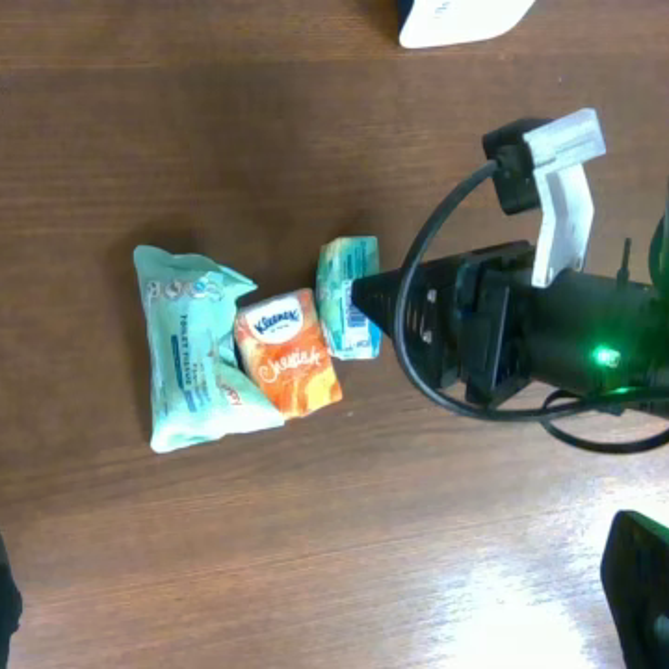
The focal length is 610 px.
the crinkled mint-green plastic packet at (210,406) from gripper fingertips: 26.8 centimetres.
